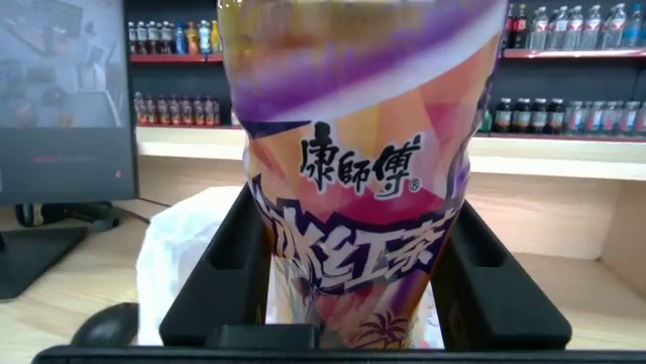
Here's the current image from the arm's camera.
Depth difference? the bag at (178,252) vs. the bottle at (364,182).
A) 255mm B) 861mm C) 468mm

A) 255mm

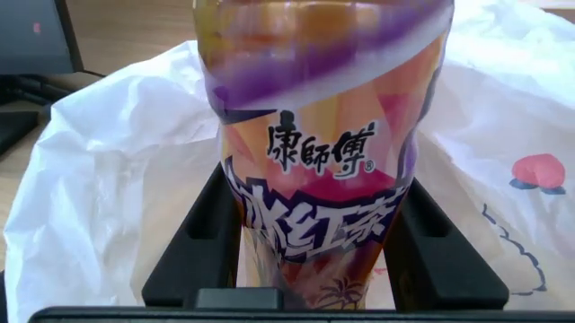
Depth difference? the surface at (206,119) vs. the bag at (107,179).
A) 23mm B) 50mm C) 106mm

B) 50mm

